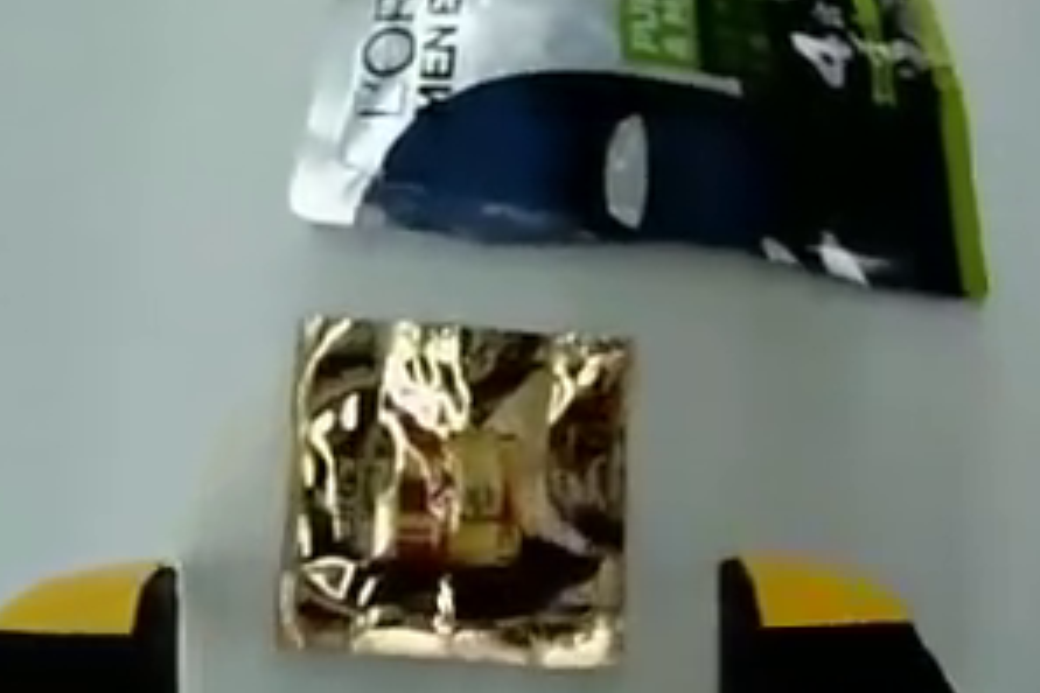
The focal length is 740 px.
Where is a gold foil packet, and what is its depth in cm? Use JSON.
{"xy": [460, 477], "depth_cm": 13.1}
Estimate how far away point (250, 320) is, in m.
0.14
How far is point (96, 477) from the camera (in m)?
0.13
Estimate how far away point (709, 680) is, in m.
0.12
